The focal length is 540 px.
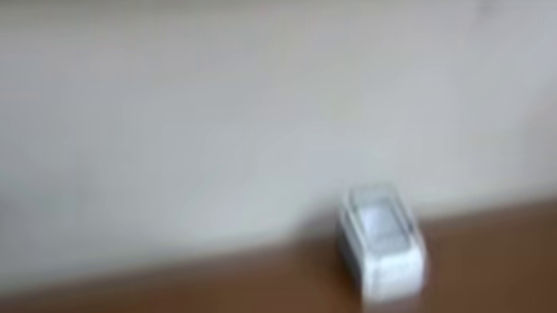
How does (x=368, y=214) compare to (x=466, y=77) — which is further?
(x=368, y=214)

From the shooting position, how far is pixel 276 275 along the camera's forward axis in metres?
0.798

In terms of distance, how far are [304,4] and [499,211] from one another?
49.5cm

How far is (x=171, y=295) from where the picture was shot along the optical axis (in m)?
0.760

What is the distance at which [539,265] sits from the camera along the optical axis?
0.818m

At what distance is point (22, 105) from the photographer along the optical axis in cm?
59.4

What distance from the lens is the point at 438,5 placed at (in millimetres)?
681

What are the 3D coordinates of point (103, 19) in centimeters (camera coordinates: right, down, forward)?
(-18.5, -14.4, 57.7)

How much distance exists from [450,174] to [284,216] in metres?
0.259

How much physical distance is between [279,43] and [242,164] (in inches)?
6.39

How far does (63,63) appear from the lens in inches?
23.07

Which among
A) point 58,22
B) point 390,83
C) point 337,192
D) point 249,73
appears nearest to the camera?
point 58,22

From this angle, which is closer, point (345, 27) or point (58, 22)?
point (58, 22)

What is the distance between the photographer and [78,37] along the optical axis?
1.896 feet

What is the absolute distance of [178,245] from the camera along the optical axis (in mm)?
741

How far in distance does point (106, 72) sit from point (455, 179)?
525 millimetres

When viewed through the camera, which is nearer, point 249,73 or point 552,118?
point 249,73

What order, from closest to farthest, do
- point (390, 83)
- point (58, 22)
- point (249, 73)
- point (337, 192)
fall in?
point (58, 22)
point (249, 73)
point (390, 83)
point (337, 192)

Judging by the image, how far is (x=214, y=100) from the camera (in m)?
0.655

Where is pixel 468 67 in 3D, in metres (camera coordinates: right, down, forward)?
(0.250, -0.117, 0.735)

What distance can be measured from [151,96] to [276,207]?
0.777ft

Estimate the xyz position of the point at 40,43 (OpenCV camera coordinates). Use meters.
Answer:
(-0.251, -0.118, 0.570)

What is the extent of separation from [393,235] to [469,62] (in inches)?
9.96
